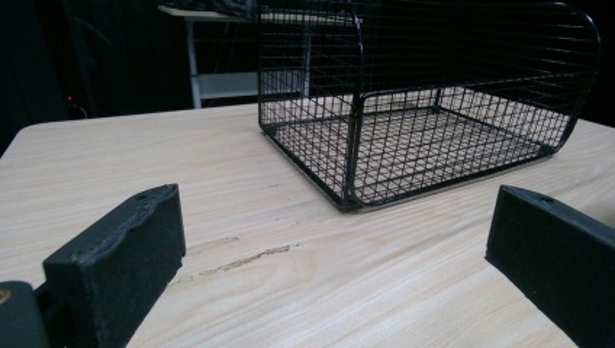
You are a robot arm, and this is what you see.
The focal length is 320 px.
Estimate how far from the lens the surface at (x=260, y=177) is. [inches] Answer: 12.2
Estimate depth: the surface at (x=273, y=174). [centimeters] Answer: 31.7
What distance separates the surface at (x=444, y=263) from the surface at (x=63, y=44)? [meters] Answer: 1.616
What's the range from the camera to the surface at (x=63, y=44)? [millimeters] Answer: 1262
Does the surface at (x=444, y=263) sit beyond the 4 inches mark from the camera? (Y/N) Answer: Y
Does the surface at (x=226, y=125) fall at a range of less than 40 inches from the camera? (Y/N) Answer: Y
